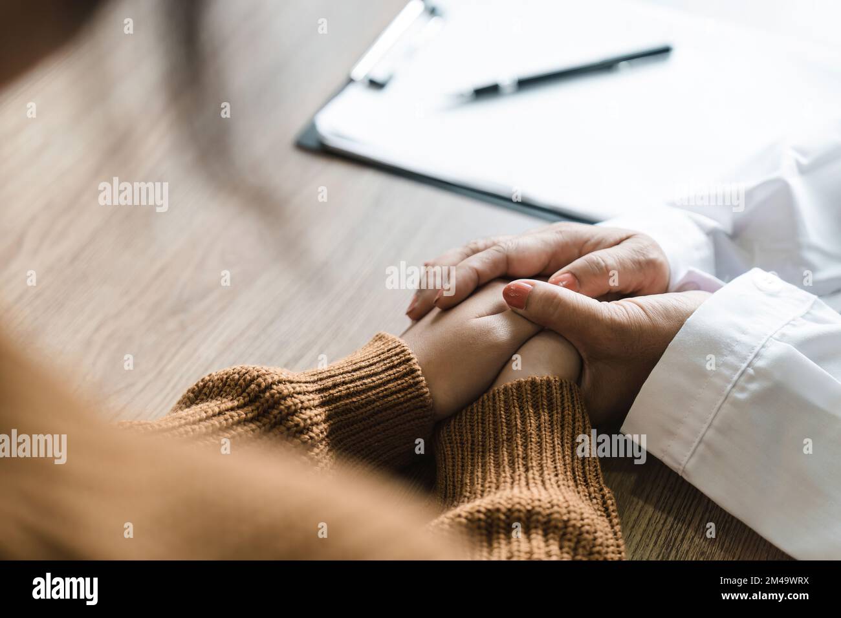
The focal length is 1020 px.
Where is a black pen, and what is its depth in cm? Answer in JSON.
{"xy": [562, 74], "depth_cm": 71.1}
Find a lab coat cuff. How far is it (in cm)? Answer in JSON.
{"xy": [709, 362], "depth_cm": 49.2}
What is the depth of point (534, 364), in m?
0.525
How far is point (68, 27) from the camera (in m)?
0.745
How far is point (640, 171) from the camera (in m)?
0.650
